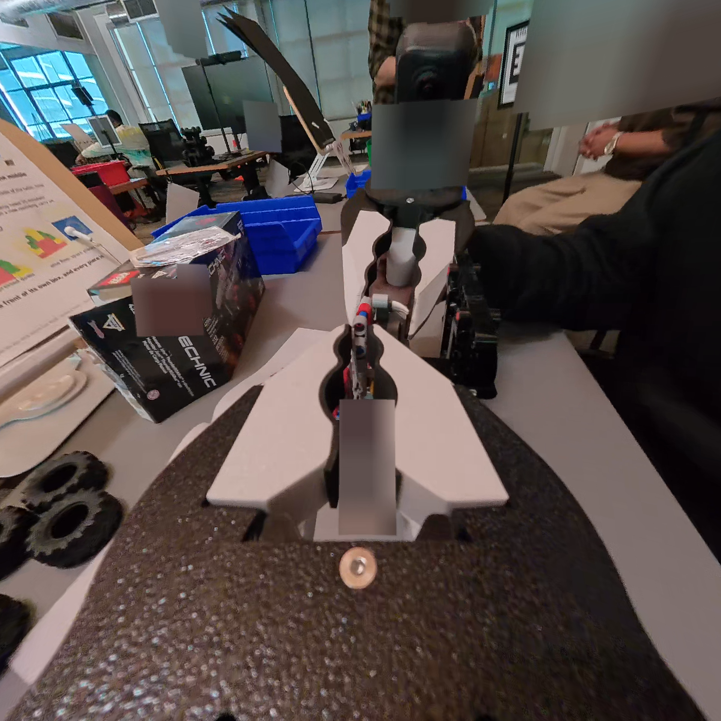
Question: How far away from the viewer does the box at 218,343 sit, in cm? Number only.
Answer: 36.4

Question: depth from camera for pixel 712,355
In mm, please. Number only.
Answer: 219

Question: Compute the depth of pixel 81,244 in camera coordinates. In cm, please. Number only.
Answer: 36.0

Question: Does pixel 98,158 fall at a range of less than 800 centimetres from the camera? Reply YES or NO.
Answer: YES

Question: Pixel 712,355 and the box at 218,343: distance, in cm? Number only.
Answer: 45.0

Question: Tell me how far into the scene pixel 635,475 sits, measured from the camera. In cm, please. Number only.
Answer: 24.1

